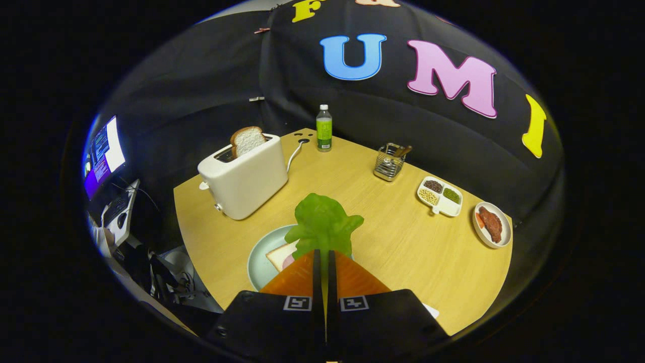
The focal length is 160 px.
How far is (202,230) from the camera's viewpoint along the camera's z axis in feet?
1.111

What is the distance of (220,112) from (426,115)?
105.0cm

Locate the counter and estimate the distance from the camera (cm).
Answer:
[403,241], 32.6 cm

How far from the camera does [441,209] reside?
370mm

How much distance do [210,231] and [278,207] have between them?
20.8 cm

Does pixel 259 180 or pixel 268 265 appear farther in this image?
pixel 259 180

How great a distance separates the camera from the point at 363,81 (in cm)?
53.7

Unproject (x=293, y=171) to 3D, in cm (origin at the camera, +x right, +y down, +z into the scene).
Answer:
(-11.4, -6.7, 55.7)

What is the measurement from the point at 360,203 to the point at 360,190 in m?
0.063

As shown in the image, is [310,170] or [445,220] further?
[310,170]

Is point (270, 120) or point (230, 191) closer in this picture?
point (230, 191)

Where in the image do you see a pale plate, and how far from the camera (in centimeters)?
(260, 256), 26.9 centimeters

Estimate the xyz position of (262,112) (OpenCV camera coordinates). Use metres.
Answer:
(-0.438, -0.596, 0.960)

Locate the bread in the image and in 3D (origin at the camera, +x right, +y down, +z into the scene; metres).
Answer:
(280,254), at (-0.077, 0.128, 0.251)

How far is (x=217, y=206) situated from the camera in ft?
1.159

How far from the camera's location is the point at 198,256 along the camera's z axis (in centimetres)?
27.8

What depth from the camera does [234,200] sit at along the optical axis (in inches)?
13.05

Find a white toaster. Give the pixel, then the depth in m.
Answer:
(244, 179), 0.335 m

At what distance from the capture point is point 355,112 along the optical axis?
0.667 metres

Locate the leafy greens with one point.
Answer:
(322, 225)

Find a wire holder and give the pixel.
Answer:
(390, 161)

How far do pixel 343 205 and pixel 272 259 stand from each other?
9.86 inches

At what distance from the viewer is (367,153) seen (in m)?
0.661
